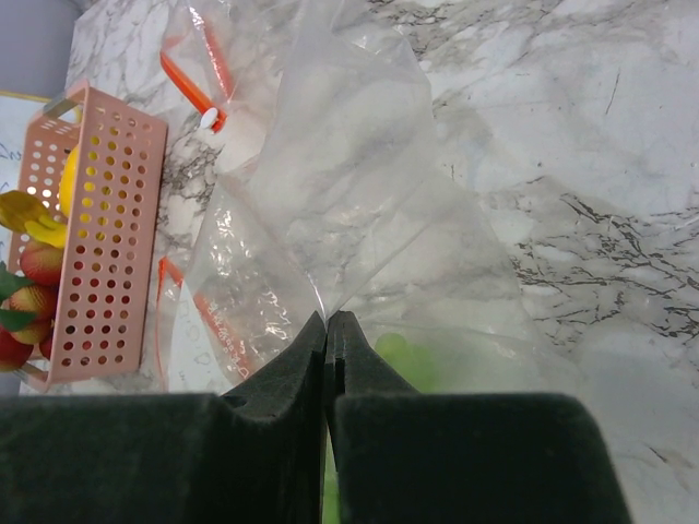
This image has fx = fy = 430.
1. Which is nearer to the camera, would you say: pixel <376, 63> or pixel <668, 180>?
Pixel <668, 180>
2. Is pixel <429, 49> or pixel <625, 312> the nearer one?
Pixel <625, 312>
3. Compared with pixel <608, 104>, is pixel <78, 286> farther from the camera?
Yep
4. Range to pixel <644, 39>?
18.6 cm
